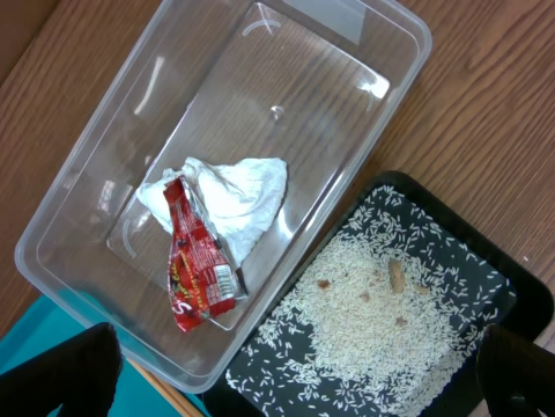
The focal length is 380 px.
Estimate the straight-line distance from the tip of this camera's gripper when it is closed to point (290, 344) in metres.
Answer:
0.284

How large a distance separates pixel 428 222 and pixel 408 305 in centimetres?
7.9

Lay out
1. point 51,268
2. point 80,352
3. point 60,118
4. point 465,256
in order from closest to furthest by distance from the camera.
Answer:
point 80,352 < point 51,268 < point 465,256 < point 60,118

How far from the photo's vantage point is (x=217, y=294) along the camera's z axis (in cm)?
35.2

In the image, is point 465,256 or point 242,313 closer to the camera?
point 465,256

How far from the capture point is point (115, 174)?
1.136ft

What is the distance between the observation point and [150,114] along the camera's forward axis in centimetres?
34.1

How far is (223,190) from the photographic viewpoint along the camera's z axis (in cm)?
34.3

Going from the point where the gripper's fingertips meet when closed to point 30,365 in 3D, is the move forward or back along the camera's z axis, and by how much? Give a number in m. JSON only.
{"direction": "back", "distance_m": 0.023}

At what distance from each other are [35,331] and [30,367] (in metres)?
0.401

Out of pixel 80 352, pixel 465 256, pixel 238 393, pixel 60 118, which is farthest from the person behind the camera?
pixel 60 118

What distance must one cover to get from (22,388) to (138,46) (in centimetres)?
26.7

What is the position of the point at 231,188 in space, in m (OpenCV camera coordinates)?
(-0.041, -0.019, 0.347)

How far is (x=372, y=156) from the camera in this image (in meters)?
0.353

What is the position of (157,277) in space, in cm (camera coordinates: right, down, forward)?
(-12.0, 6.9, 38.4)

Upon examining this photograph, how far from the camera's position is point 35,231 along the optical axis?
295mm

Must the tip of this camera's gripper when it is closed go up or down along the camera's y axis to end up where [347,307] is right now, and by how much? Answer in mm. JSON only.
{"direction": "down", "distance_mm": 59}

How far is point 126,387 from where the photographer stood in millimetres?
388

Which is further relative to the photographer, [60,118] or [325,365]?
[60,118]

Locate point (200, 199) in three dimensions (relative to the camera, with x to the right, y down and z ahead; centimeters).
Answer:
(-6.8, -0.8, 34.0)

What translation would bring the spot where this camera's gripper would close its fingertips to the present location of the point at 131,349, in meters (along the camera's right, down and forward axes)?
(-0.118, 0.074, 0.201)

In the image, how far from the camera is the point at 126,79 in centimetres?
28.5

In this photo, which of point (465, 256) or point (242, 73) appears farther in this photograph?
point (242, 73)

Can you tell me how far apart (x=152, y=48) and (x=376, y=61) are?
0.629 feet

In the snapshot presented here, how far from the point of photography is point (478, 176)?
1.110ft

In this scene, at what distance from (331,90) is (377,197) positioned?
0.366 ft

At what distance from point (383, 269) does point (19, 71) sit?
428mm
